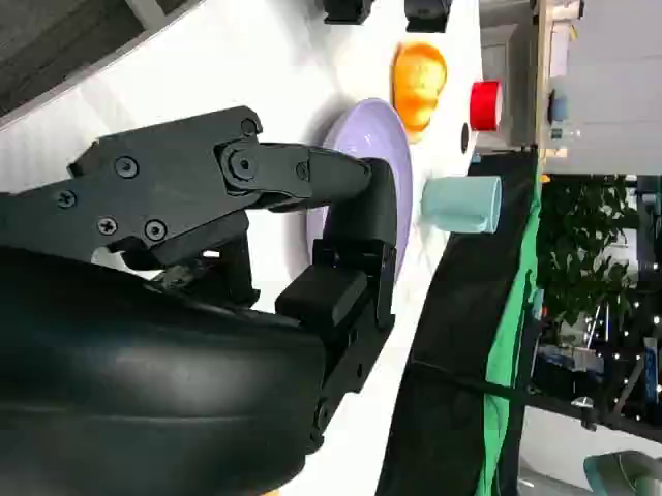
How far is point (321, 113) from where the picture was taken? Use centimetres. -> 31.0 cm
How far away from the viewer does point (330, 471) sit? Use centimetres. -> 40.6 cm
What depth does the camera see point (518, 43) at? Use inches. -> 75.8 in
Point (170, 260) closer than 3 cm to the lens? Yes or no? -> No
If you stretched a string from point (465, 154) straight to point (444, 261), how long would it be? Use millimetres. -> 330 mm
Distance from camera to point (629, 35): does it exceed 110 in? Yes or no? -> No
